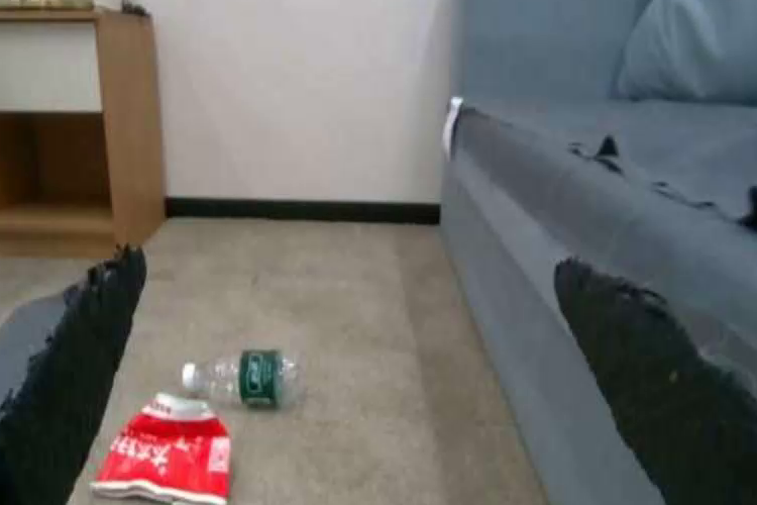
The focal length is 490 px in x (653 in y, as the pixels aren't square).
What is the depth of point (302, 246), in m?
1.32
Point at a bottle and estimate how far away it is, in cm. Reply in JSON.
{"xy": [260, 379], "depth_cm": 72.7}
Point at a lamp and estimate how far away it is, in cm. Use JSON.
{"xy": [18, 0], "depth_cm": 112.5}
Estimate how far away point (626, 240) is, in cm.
38.8
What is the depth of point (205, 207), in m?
1.52
